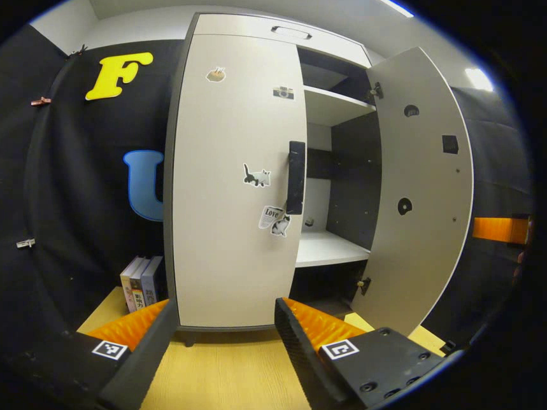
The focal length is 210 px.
Give me the depth of point column 71, row 188.
A) 1.133 m B) 0.756 m C) 0.505 m
C

Which of point column 144, row 109 and point column 213, row 165 is at the greater distance from the camera?
A) point column 144, row 109 B) point column 213, row 165
A

Would you say point column 295, row 121 sits under 0.8 m away from the camera?
A) No B) Yes
B

Give me the range from the camera to point column 292, row 261.
A) 0.703 m B) 0.419 m
B

